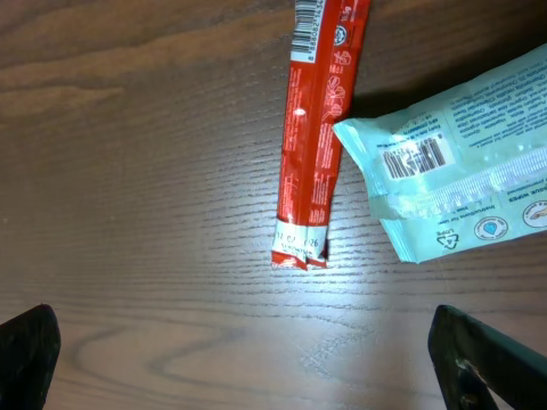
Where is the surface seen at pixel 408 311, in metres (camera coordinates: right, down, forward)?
(0.079, 0.063, 0.227)

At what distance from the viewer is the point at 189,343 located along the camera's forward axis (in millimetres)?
286

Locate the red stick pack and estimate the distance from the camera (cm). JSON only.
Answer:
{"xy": [317, 126], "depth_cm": 18.0}

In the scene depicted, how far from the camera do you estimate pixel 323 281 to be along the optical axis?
23.2cm

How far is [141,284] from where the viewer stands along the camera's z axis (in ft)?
0.887

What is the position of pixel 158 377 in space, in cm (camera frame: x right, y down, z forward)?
(-10.1, 15.1, 31.5)

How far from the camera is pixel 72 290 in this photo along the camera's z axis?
0.963ft

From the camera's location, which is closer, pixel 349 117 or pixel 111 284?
pixel 349 117

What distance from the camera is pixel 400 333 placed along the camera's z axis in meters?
0.235

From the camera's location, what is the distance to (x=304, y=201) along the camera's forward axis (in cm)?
19.7

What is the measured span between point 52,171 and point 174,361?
0.179 metres

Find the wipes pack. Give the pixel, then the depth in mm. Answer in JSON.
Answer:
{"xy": [494, 137], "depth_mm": 153}

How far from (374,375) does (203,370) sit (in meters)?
0.132

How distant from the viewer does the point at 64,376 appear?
0.354 metres

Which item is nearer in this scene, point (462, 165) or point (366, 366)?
point (462, 165)

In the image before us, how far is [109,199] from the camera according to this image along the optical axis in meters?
0.243

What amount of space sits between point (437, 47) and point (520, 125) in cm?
4.7

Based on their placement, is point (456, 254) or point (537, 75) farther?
point (456, 254)

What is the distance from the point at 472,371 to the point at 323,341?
182 millimetres
